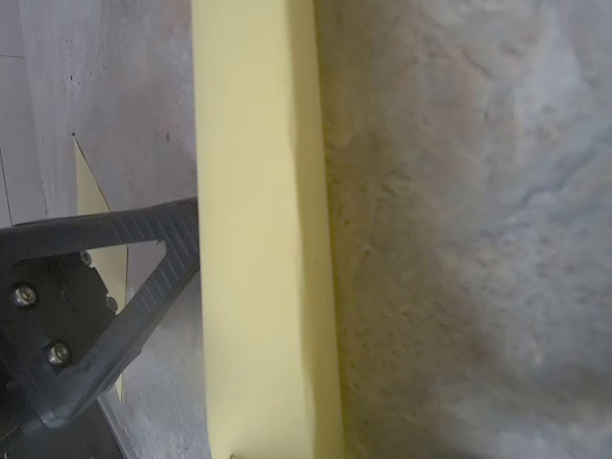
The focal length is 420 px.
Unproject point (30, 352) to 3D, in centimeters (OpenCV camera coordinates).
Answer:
(-9.6, 4.0, 13.9)

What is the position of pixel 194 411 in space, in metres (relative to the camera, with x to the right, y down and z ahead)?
(-0.054, 0.081, 0.193)

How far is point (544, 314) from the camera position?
0.214 ft

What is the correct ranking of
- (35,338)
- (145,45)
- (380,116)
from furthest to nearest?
(145,45)
(35,338)
(380,116)

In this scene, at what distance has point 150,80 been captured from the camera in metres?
0.189

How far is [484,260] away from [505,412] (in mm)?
24

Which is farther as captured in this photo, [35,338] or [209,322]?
[35,338]

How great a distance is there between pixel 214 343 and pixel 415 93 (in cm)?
6.3

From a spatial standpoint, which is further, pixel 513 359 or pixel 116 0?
pixel 116 0

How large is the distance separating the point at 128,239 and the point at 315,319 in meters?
0.099

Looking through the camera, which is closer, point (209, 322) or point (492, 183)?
point (492, 183)

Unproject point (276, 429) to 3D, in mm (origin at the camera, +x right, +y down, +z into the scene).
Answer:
(-6, 36, 79)

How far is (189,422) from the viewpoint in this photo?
0.198 metres

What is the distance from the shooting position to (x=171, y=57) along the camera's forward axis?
6.63 inches

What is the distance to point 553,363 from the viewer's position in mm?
65

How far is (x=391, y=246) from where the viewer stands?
0.288 feet

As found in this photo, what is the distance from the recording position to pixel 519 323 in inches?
2.69

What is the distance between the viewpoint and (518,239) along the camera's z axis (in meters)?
0.067

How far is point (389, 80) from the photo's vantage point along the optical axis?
3.29 inches

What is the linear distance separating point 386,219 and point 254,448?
0.168 feet

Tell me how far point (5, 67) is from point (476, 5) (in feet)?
2.407

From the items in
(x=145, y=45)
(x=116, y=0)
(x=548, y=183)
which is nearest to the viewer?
(x=548, y=183)

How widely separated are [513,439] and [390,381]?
27mm
